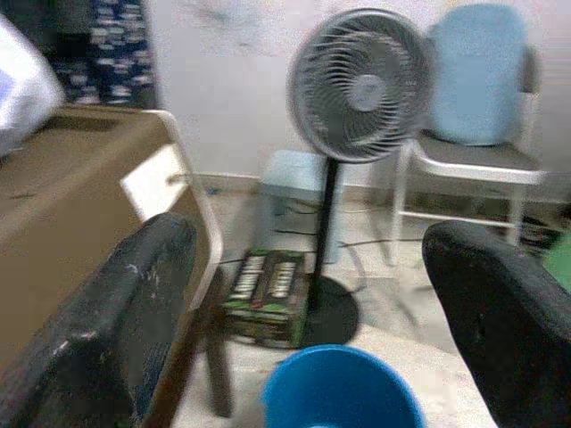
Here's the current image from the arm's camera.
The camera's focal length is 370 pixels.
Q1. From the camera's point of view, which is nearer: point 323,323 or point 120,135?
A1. point 120,135

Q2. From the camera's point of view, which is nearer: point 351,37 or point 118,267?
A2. point 118,267

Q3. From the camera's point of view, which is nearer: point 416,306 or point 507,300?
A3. point 507,300

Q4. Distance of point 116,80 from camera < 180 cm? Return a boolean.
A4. true

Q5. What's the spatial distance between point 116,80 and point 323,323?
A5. 85.5 cm

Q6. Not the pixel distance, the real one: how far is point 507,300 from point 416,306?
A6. 113.5 cm

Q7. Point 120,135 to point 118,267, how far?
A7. 31.6 cm

